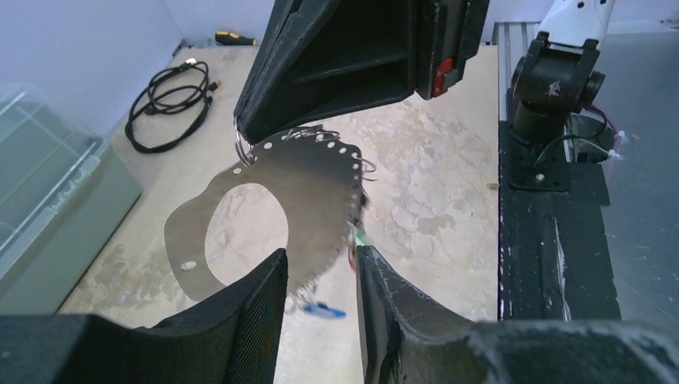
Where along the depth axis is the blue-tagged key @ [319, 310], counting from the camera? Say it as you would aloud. Forty centimetres
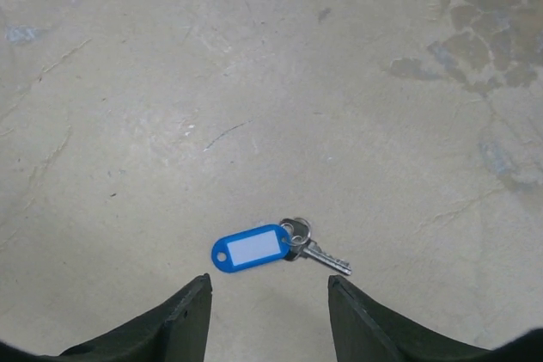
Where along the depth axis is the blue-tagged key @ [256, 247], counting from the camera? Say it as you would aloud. Twenty-three centimetres
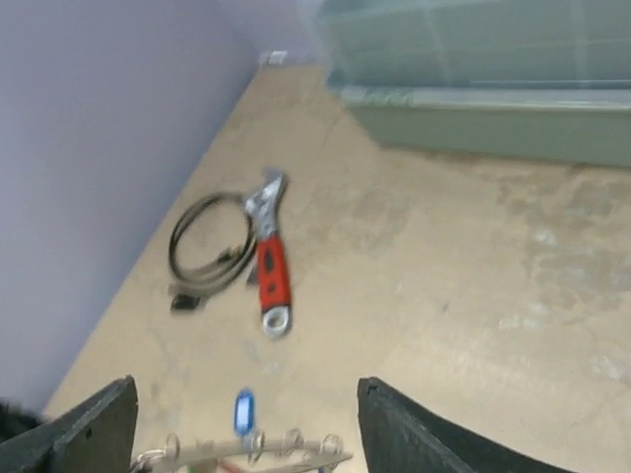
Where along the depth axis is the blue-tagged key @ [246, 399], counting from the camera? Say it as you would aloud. Fifty-seven centimetres
